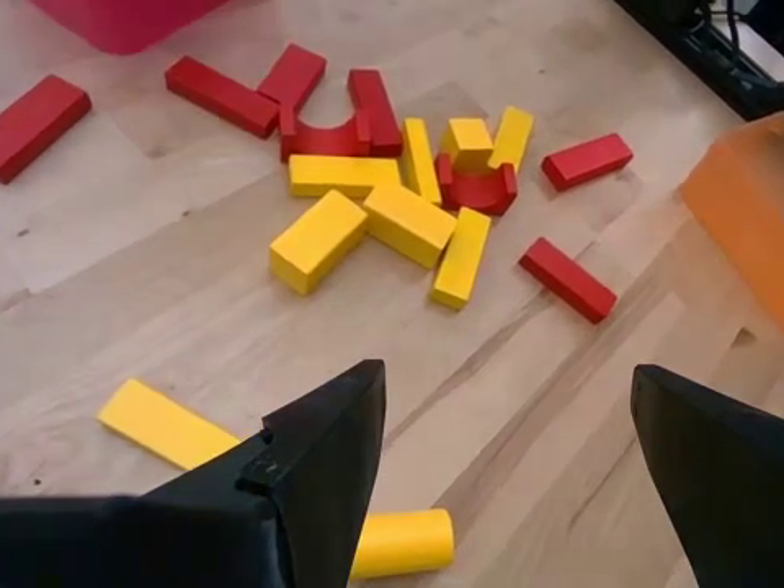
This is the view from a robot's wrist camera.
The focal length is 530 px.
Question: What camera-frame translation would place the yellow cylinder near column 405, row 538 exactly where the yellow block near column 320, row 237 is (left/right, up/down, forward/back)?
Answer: 0.06 m to the left, 0.16 m up and 0.06 m forward.

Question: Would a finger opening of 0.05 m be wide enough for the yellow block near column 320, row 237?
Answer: Yep.

